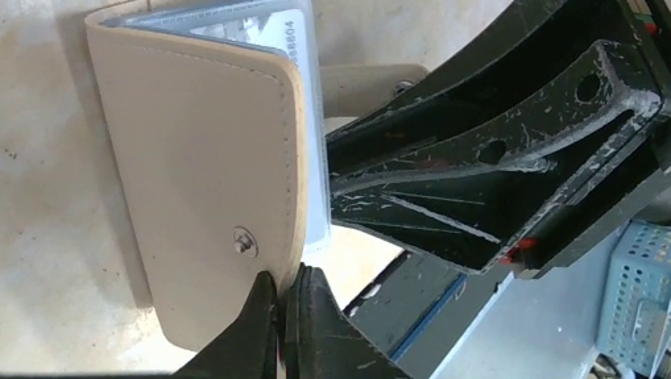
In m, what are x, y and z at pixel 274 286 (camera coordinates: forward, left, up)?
(0.132, 0.014, -0.023)

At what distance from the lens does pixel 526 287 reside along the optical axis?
0.534 metres

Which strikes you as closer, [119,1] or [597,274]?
[119,1]

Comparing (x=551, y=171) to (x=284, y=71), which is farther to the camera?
(x=551, y=171)

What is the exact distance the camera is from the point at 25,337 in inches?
6.30

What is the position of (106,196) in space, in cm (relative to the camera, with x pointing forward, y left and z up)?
(17.0, 7.1, -0.2)

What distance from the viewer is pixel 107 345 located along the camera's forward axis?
184 mm

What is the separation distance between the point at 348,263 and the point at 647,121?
6.46 inches

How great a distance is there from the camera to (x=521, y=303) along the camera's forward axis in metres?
0.537

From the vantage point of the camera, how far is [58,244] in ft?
0.529

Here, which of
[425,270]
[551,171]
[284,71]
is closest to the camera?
[284,71]

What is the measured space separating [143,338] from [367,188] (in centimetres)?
9.6

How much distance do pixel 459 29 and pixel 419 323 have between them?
0.183 metres

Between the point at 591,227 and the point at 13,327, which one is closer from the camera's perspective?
the point at 13,327

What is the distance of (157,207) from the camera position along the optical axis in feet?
0.532

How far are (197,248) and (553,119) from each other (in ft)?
0.350

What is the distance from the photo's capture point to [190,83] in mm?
131

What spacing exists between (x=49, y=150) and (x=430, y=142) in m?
0.122

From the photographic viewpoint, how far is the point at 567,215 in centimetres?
19.9

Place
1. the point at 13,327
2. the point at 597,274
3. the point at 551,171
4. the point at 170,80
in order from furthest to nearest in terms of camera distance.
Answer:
the point at 597,274
the point at 551,171
the point at 13,327
the point at 170,80

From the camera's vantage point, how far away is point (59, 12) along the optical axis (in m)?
0.146

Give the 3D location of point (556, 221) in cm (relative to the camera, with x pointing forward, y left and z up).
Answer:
(20.1, -7.6, -1.1)

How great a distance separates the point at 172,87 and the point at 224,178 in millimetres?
25
